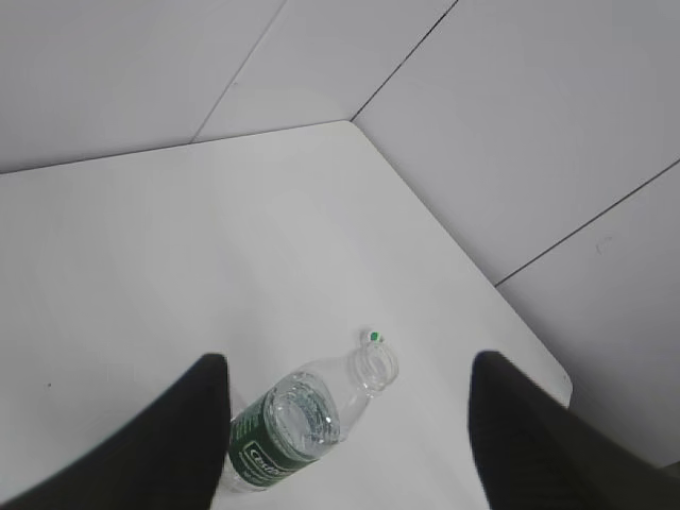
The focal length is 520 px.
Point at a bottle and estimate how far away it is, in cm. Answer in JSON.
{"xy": [310, 411], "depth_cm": 35.7}
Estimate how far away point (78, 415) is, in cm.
36.7
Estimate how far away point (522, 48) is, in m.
0.778
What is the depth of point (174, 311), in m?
0.466
